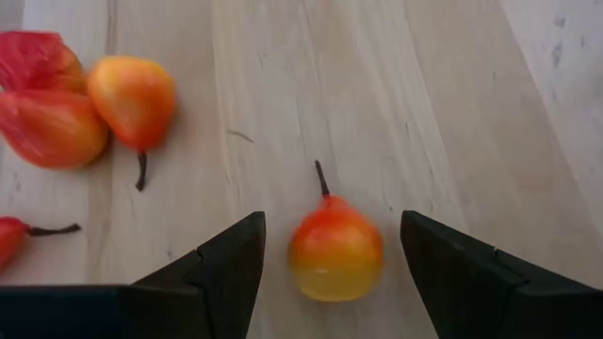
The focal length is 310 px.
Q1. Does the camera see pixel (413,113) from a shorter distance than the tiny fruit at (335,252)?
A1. no

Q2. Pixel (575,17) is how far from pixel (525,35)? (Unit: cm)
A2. 2.6 centimetres

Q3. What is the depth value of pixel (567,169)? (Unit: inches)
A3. 4.8 inches

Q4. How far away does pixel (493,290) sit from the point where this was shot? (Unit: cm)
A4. 6.2 centimetres

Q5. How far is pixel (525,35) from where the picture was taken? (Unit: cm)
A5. 14.1 centimetres

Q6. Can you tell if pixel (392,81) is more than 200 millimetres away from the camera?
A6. no

